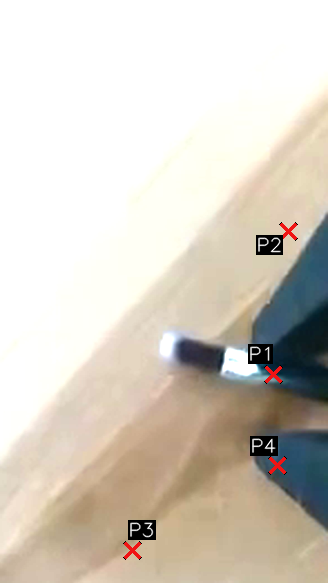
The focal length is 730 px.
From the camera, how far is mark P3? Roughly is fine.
Roughly 0.10 meters from the viewpoint.
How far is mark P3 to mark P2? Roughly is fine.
Close to 0.05 meters.
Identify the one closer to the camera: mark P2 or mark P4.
Looks like mark P4.
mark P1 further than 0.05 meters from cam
Yes.
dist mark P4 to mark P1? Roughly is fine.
approx 0.02 meters
